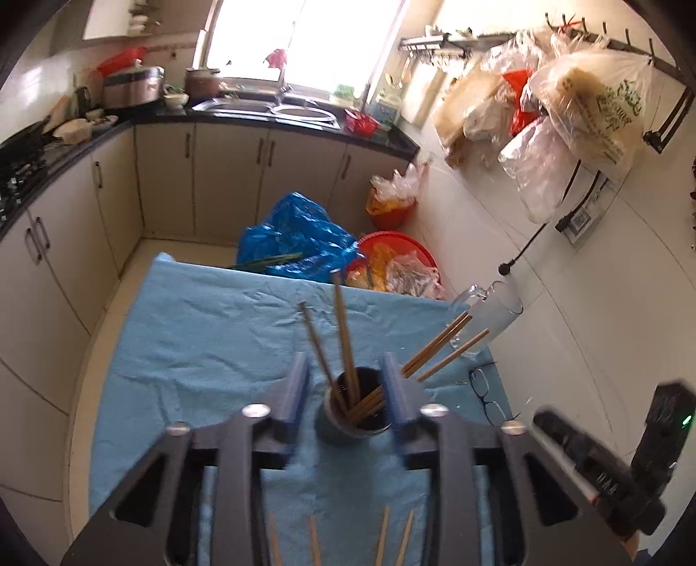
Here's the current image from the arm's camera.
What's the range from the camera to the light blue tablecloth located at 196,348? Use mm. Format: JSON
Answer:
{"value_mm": 339}
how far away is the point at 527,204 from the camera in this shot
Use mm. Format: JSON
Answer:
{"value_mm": 494}
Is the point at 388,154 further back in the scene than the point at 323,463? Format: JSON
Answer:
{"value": true}
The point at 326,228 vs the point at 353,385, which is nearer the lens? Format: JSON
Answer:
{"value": "point at 353,385"}
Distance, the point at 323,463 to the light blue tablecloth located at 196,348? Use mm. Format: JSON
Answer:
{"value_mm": 239}
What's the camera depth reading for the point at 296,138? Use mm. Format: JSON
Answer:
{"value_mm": 1067}
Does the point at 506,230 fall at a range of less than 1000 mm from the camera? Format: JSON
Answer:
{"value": true}
